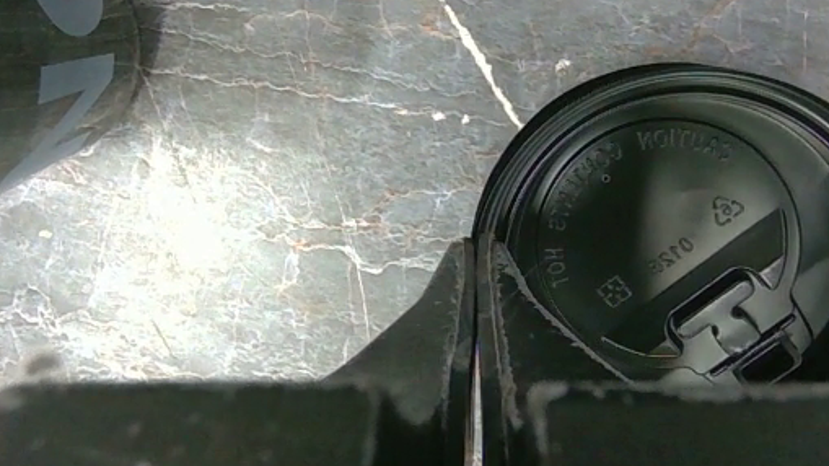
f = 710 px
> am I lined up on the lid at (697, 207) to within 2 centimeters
no
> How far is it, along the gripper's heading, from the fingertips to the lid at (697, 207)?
The lid at (697, 207) is 1.5 centimeters ahead.
